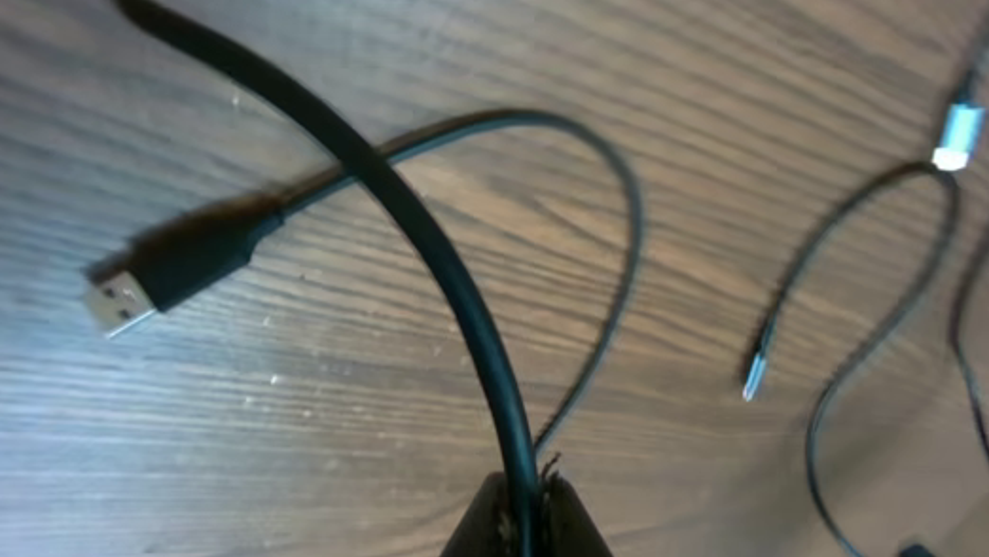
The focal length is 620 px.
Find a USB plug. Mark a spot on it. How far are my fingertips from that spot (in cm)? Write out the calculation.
Where the fingertips would meet: pixel (530, 506), depth ~ 9.5 cm
USB plug: pixel (118, 298), depth ~ 15.7 cm
Forward = object depth - fingertip depth = 15.7 - 9.5 = 6.2 cm
Right of the fingertips ~ -10.7 cm
Down from the fingertips ~ -3.1 cm
Distance = sqrt(forward**2 + right**2 + down**2) = sqrt(6.2**2 + (-10.7)**2 + (-3.1)**2) = 12.7 cm
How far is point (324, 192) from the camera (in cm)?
16.6
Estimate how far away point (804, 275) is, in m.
0.298
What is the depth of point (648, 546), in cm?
38.8
